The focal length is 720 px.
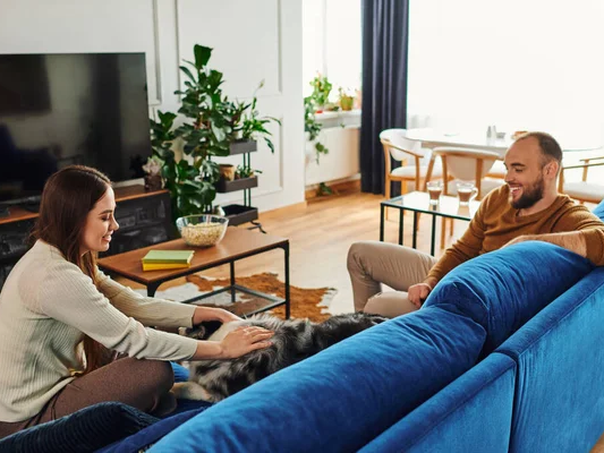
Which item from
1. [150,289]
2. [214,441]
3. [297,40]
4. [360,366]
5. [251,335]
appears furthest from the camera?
[297,40]

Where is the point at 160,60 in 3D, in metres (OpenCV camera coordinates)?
(-0.97, -1.13, 4.92)

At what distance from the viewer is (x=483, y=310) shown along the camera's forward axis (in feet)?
5.22

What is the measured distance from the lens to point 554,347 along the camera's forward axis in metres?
1.66

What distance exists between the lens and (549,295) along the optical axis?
1.86m

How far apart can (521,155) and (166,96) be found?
302 cm

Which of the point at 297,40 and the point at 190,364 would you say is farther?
the point at 297,40

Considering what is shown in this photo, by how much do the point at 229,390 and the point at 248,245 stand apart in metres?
1.90

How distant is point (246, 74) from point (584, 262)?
3.90m

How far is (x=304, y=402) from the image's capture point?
1155 mm

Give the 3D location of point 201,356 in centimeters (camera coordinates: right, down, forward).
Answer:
(-26, 33, 184)

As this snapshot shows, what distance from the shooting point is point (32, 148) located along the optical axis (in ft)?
13.3

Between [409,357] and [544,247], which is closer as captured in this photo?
[409,357]

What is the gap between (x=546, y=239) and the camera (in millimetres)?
2328

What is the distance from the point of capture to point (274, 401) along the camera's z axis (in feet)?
3.74

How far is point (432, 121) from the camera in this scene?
6.68 meters

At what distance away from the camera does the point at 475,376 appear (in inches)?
53.9

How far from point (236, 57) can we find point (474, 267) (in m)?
4.04

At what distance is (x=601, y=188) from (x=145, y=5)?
3.25m

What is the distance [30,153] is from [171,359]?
2615 millimetres

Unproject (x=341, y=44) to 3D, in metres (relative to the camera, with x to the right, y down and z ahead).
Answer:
(0.39, -1.77, 7.06)

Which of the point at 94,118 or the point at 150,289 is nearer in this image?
the point at 150,289

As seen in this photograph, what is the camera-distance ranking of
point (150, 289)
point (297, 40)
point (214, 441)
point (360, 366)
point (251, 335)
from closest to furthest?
point (214, 441), point (360, 366), point (251, 335), point (150, 289), point (297, 40)
